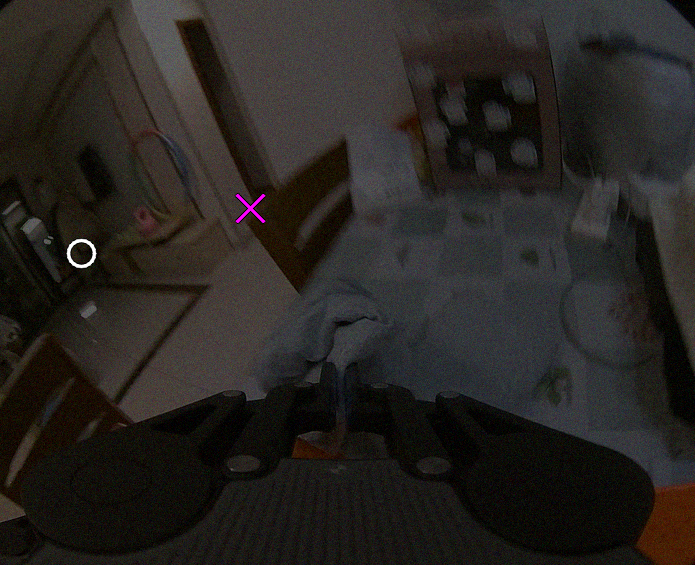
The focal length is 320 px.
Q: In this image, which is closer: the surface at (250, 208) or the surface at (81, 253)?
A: I'd say the surface at (250, 208).
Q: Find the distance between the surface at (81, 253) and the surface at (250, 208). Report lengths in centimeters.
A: Roughly 268.8 centimetres.
